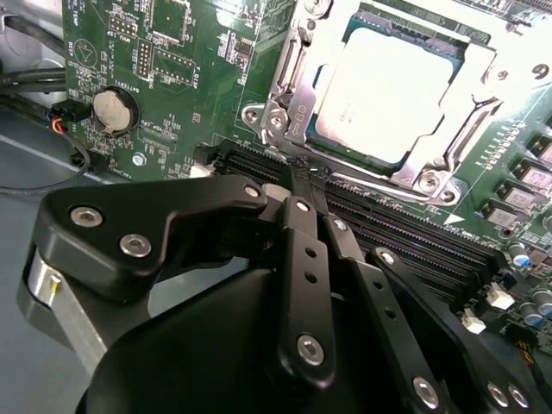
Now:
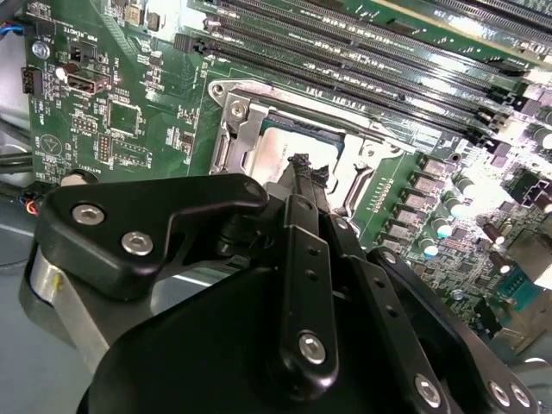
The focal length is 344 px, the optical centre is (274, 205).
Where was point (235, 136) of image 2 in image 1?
[307, 44]
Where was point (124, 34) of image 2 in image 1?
out of view
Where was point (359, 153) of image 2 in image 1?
[483, 77]
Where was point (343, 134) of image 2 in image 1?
[464, 45]
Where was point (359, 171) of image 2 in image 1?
[477, 104]
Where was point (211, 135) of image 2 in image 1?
[276, 44]
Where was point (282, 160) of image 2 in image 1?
[369, 81]
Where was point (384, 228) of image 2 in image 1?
[496, 194]
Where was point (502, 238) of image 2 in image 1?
out of view
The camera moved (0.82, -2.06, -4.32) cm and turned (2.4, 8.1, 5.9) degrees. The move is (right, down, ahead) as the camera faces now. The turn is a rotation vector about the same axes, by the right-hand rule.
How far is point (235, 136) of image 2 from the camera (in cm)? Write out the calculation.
In image 1: (307, 44)
Lens distortion: small
Without the rotation = (307, 44) rotated by (-2.4, -8.1, -5.9) degrees = (242, 61)
Disparity in y = 61 - 136 = -75 px
Pixels from centre = 61 - 205 = -144 px
Depth = (focal length * move down - pixels from centre * move ahead) / disparity = (344 * (-2.06) - (-144) * (-4.32)) / (-75) = (-708.64 - 622.08) / (-75) = -1330.72 / (-75) = 17.7 cm
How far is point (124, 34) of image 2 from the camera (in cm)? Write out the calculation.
In image 1: out of view, so can't triangulate
Depth by eye ~ 15.9 cm
